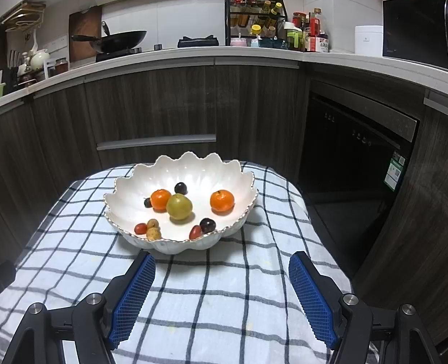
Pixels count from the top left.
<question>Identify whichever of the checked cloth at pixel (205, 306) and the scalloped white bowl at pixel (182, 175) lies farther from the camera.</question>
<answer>The scalloped white bowl.</answer>
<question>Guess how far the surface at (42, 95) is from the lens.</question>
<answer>The surface at (42, 95) sits about 764 millimeters away.</answer>
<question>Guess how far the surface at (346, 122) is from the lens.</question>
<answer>Roughly 597 millimeters.</answer>
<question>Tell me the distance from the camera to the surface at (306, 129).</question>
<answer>Roughly 915 millimeters.</answer>
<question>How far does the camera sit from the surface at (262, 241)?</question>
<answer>About 359 millimeters from the camera.</answer>
